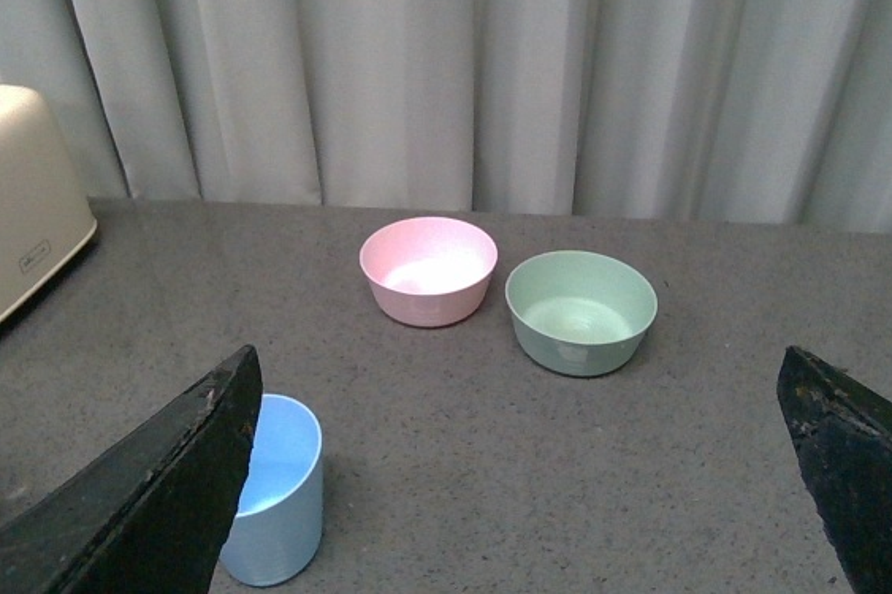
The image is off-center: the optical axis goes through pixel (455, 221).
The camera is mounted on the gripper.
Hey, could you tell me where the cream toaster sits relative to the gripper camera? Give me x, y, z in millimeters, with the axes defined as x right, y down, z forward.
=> (-377, -3, 540)
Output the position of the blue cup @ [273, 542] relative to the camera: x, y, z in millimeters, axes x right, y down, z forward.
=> (-93, 165, 321)
